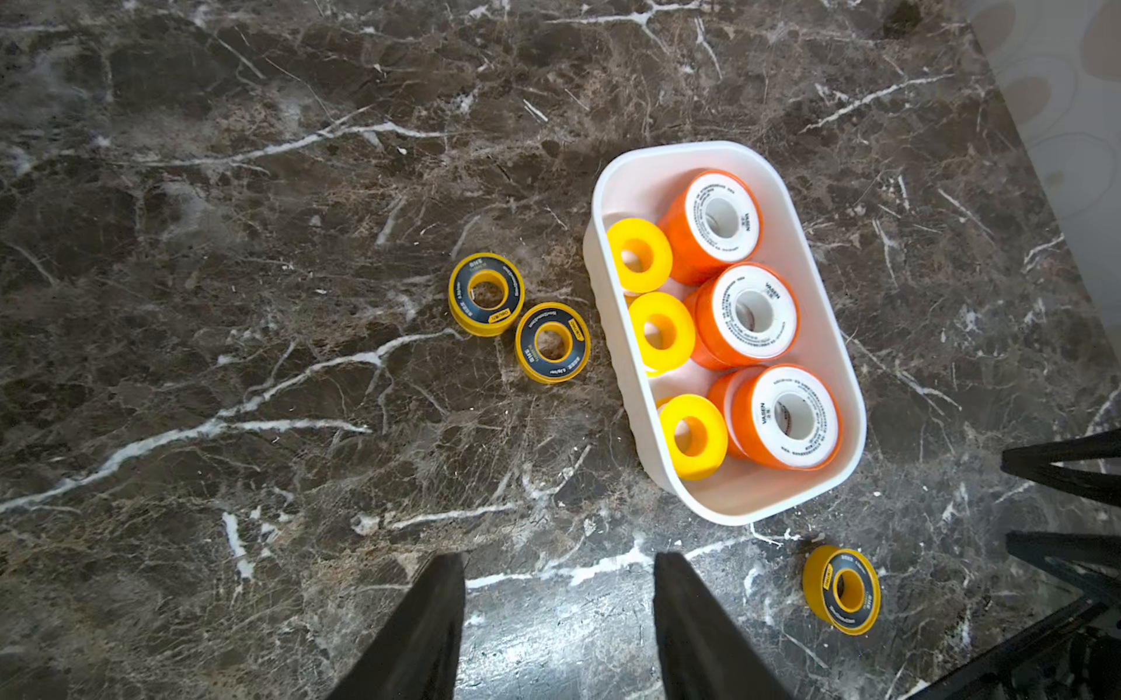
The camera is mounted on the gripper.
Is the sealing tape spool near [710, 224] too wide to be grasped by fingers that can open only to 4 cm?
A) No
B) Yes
B) Yes
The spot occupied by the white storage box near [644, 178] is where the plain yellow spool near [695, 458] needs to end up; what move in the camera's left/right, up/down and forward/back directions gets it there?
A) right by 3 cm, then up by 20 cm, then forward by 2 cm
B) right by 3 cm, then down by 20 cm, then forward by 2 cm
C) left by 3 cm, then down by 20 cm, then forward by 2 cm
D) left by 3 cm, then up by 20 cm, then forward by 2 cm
D) left by 3 cm, then up by 20 cm, then forward by 2 cm
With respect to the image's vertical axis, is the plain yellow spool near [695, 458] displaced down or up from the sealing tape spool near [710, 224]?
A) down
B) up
A) down
